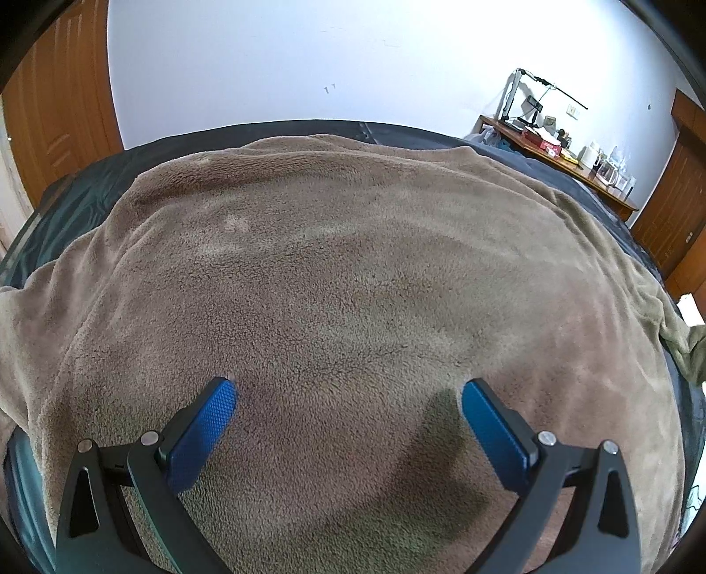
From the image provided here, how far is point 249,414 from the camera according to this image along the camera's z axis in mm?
112

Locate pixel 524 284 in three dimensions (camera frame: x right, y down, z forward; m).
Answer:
(0.130, -0.011, 0.175)

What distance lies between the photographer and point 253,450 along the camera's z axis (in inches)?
4.03

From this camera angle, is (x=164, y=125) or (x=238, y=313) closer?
(x=238, y=313)

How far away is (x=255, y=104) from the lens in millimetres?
1113

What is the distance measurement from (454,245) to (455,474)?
149 mm

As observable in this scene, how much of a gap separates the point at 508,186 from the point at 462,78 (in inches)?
55.63

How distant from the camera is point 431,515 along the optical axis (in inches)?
3.57

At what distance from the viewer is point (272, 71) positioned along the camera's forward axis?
980 mm

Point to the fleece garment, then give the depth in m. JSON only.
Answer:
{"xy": [353, 274], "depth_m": 0.162}

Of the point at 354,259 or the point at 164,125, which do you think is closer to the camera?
the point at 354,259

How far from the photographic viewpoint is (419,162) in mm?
238

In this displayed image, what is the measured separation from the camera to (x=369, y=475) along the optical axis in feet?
0.334

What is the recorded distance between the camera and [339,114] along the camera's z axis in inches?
48.34

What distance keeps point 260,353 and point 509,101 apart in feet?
6.076

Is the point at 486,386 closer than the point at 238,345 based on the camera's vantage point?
Yes

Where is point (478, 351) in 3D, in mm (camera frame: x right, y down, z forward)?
(72, 29, 141)

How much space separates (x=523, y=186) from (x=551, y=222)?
5.9 cm
